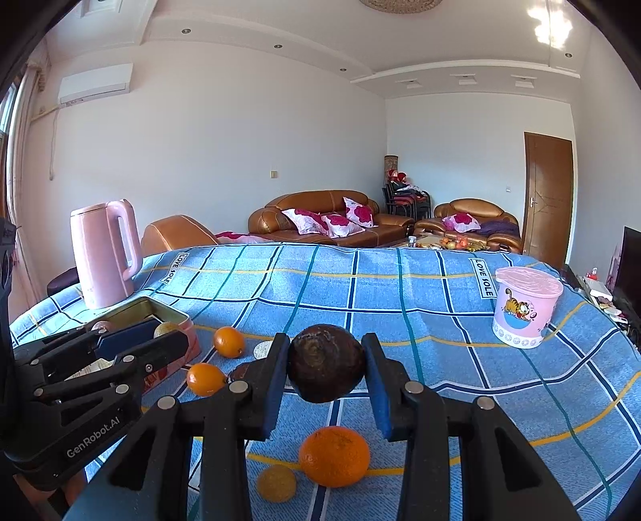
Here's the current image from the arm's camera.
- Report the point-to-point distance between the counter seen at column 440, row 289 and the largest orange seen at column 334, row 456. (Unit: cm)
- 32.1 centimetres.
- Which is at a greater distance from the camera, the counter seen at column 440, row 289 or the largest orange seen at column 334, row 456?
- The counter.
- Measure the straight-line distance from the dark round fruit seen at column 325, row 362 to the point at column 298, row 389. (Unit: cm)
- 1.9 centimetres.
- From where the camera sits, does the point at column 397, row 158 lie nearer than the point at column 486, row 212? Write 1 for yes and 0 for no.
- 0
